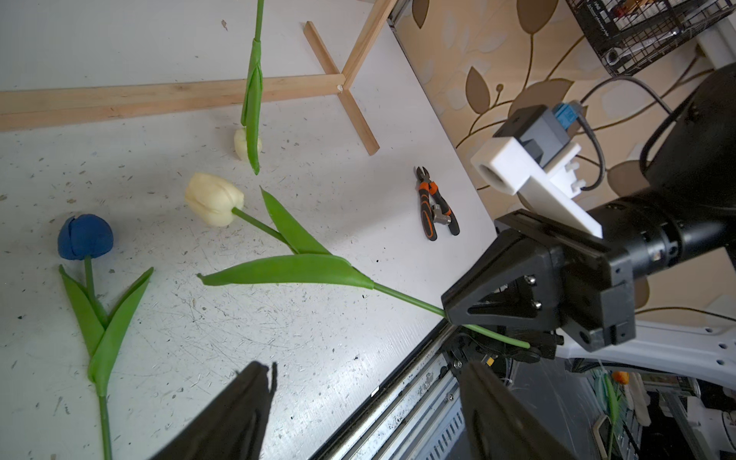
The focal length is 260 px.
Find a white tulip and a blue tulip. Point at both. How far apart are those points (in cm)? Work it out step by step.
White tulip: at (213, 195), depth ~ 22.6 cm
Blue tulip: at (85, 235), depth ~ 24.5 cm
Difference across the image ~ 13.8 cm
Depth difference = 24.5 - 22.6 = 1.9 cm
Total distance = sqrt(difference across the image**2 + depth difference**2) = sqrt(13.8**2 + 1.9**2) = 13.9 cm
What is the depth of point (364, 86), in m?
0.562
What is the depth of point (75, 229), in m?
0.243
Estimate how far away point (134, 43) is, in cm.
34.8
